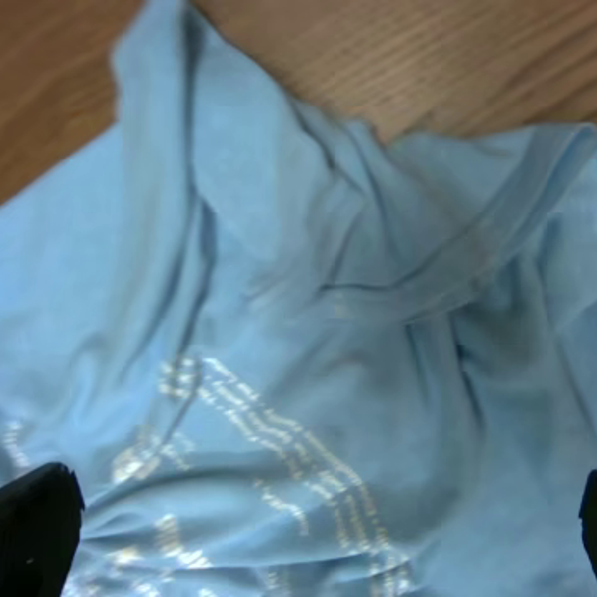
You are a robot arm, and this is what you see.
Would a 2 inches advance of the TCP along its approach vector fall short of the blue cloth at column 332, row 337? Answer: yes
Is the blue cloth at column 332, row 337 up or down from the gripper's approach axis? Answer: down
